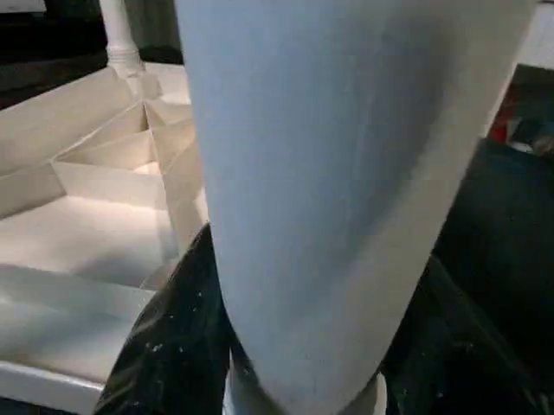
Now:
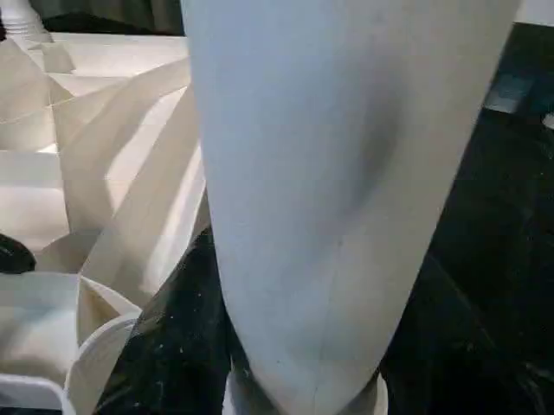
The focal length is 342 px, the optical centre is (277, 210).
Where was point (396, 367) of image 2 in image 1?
on the gripper
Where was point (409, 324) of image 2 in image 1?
on the gripper
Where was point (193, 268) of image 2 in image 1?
on the gripper
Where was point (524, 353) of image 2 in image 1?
out of view
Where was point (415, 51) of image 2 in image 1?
out of view
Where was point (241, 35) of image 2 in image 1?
out of view
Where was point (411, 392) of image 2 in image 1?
on the gripper
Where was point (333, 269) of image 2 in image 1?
out of view
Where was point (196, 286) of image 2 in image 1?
on the gripper
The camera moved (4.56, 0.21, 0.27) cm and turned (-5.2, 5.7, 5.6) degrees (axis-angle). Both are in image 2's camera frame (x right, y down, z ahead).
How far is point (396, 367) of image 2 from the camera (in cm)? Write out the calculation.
Match in image 1: it moves with the camera, so can't triangulate
Estimated depth ≈ 7.5 cm
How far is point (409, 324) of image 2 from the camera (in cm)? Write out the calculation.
Match in image 1: it moves with the camera, so can't triangulate
Estimated depth ≈ 7.2 cm
